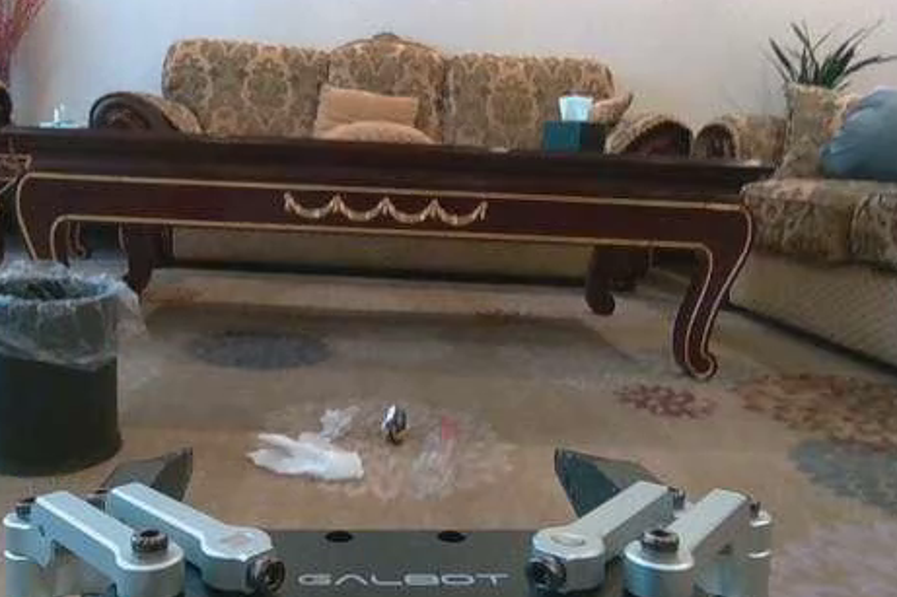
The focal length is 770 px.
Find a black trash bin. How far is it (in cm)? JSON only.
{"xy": [34, 323], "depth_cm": 107.7}
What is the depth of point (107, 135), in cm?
166.5
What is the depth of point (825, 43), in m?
3.69
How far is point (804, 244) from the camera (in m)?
2.10
